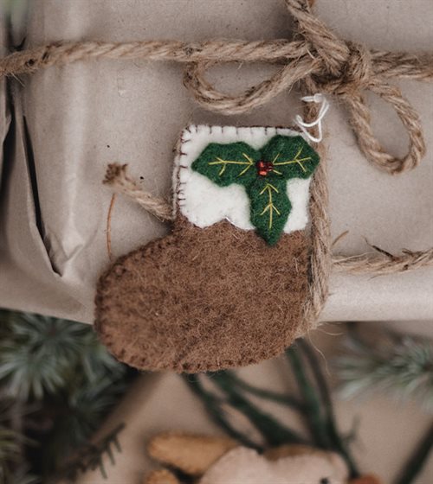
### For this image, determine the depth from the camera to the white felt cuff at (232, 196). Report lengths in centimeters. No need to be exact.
26cm

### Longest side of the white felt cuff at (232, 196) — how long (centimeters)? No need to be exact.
4cm

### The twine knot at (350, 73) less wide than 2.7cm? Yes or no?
yes

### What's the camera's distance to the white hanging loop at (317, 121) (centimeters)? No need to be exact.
27cm

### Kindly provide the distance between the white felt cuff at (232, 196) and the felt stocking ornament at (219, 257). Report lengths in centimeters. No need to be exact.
2cm

